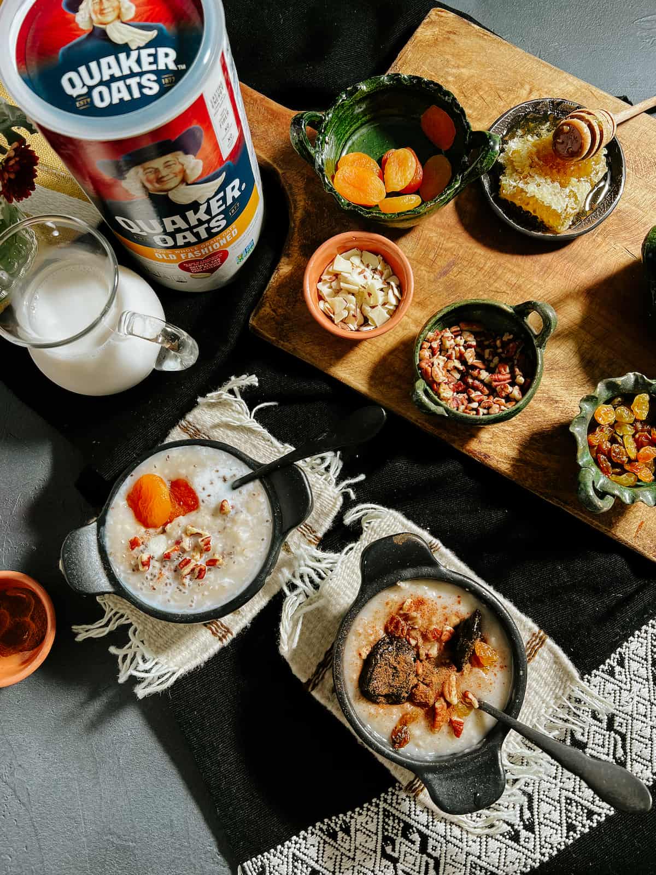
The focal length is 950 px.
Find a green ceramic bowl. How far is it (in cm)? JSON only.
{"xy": [391, 129], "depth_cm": 67.9}
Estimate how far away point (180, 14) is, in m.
0.491
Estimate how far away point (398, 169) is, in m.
0.654
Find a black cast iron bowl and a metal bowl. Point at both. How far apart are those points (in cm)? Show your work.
Black cast iron bowl: at (450, 769), depth ≈ 59.4 cm
Metal bowl: at (597, 195), depth ≈ 66.2 cm
Difference across the image ≈ 39.0 cm
Depth difference = 66.2 − 59.4 = 6.8 cm
Straight-line distance = √(difference across the image² + depth difference²) = √(39.0² + 6.8²) = 39.6 cm
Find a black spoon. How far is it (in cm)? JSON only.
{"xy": [327, 441], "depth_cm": 61.6}
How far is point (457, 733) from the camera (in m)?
0.600
